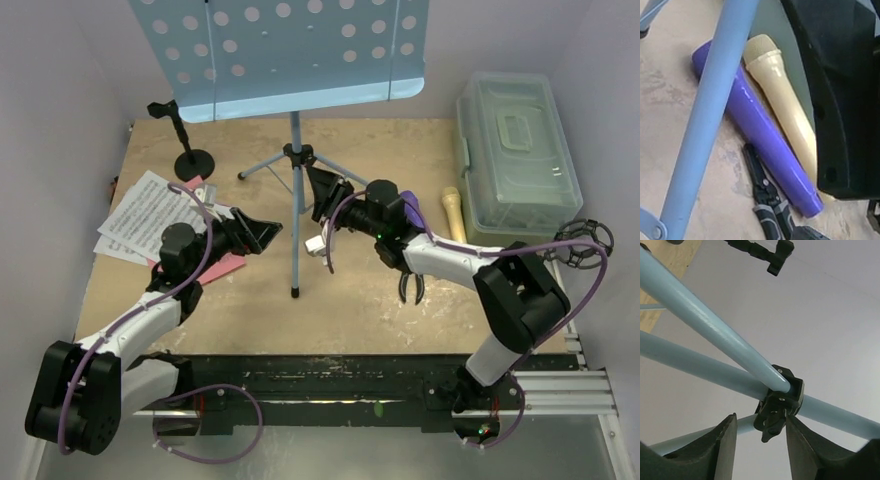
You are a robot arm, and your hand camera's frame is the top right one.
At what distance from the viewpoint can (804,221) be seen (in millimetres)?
554

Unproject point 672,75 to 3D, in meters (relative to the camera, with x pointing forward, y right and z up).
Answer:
(0.492, -0.096, 0.047)

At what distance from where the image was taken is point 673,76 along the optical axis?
0.494 metres

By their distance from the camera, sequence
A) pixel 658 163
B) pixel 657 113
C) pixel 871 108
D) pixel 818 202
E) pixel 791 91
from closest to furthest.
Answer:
pixel 871 108 → pixel 658 163 → pixel 657 113 → pixel 818 202 → pixel 791 91

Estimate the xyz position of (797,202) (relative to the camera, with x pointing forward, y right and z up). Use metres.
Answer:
(0.538, 0.041, -0.096)

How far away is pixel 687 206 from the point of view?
0.667 feet

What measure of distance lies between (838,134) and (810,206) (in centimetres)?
33.5

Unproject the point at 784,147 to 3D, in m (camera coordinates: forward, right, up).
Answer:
(0.538, 0.026, -0.032)

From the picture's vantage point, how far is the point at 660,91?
1.522ft

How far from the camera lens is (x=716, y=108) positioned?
0.635 ft

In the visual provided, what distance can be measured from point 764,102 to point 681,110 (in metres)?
0.165

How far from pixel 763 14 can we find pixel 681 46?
15.2 centimetres

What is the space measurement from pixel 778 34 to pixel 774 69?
0.188 feet

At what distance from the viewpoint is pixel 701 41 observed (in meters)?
0.573

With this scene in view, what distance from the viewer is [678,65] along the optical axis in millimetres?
512

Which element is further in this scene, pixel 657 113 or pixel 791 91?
pixel 791 91

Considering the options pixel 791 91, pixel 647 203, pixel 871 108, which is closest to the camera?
pixel 871 108

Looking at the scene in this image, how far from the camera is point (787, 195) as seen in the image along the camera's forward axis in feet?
1.788

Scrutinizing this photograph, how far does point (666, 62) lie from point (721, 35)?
0.327 m

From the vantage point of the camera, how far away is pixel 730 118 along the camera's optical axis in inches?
21.00

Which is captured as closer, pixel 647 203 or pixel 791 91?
pixel 647 203

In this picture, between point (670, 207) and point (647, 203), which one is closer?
point (670, 207)
